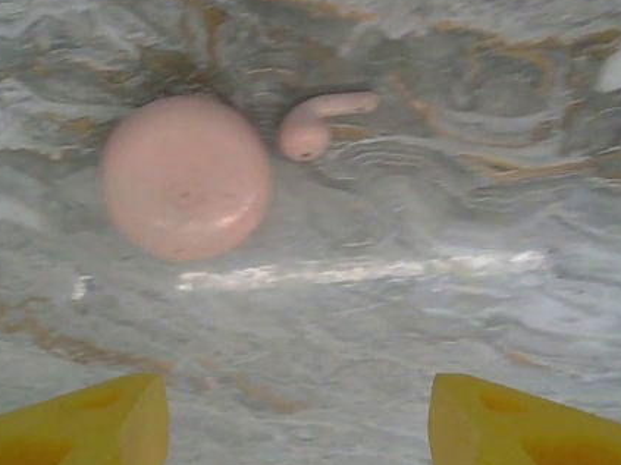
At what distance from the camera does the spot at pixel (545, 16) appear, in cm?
About 17.3 centimeters.
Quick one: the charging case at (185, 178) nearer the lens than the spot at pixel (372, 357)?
yes
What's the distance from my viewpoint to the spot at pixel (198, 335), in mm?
Close to 205 millimeters.
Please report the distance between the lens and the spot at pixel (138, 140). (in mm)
155 millimeters from the camera.
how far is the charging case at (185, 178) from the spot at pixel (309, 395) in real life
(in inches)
My estimate is 4.1 inches.
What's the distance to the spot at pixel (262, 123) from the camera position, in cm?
Depth: 17.6 centimeters.
